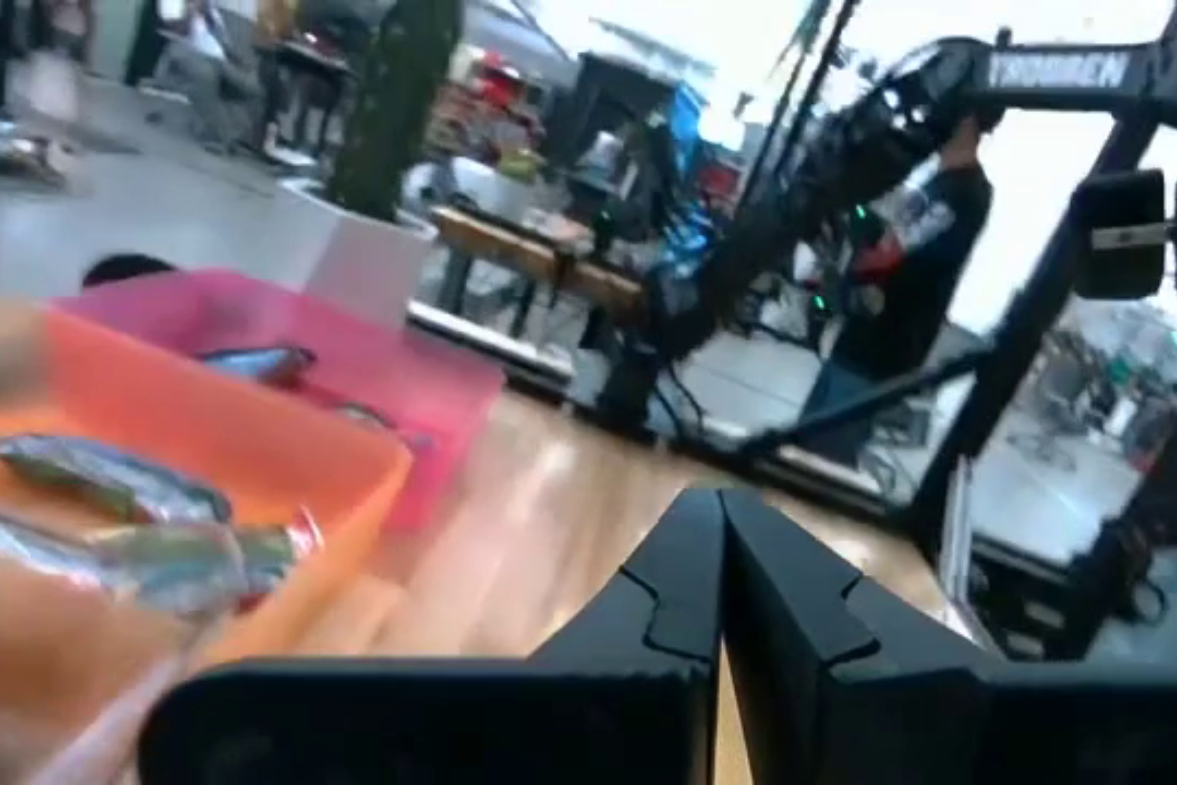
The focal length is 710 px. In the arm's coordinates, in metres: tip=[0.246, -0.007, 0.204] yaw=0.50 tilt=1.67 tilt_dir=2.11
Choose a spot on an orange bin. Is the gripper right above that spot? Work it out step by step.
Orange bin: at (64, 646)
Where the gripper would land: below the image
Gap right in the image ≈ -0.176 m
Gap up in the image ≈ 0.121 m
Image right, in the arm's axes = (cos(yaw), sin(yaw)) = (cos(0.50), sin(0.50)) = (0.878, 0.479)
Image up, in the arm's axes = (-sin(yaw), cos(yaw)) = (-0.479, 0.878)
Move = gap right × image right + gap up × image up = -0.176 × (0.878, 0.479) + 0.121 × (-0.479, 0.878) = (-0.212, 0.022) m
Target = tip + move = (0.246, -0.007) + (-0.212, 0.022) = (0.034, 0.015) m
Length of the move = √((-0.212)² + 0.022²) = 0.213 m
Lined up (within 0.02 m)? 0.213 ≥ 0.02, so no
